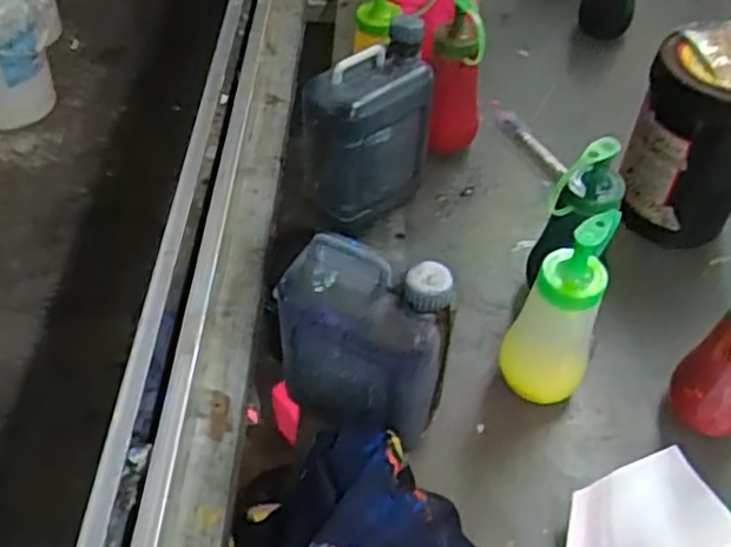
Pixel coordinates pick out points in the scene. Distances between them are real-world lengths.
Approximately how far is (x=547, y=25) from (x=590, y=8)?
55mm

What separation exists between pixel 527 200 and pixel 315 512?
0.369m

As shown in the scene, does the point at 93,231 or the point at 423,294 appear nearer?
the point at 423,294

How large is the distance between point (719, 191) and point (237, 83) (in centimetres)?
48.4

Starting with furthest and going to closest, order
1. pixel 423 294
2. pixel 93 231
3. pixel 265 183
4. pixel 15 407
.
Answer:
pixel 93 231 > pixel 15 407 > pixel 265 183 > pixel 423 294

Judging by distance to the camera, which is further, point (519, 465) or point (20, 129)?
point (20, 129)

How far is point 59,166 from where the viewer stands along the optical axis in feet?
6.004

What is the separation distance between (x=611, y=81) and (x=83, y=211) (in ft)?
4.118

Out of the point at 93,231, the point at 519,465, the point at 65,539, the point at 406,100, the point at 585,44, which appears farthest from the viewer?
the point at 93,231

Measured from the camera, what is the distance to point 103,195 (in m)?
1.769

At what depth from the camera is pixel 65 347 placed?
1.510 meters

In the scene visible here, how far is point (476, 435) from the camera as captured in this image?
0.562m

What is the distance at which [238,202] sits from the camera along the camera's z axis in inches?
28.13

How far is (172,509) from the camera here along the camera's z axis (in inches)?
20.57

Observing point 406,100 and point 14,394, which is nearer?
point 406,100

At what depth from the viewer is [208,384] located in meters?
0.589

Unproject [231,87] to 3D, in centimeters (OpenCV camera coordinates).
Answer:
(-14.2, -19.7, 80.8)

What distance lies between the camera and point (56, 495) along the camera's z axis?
1.303m

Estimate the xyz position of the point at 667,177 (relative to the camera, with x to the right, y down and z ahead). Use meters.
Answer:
(0.245, -0.078, 0.618)

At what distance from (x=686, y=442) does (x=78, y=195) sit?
1542mm

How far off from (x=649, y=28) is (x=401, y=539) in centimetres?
66.7

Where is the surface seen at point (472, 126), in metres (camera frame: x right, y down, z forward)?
(0.105, -0.145, 0.752)

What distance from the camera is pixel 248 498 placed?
1108 mm
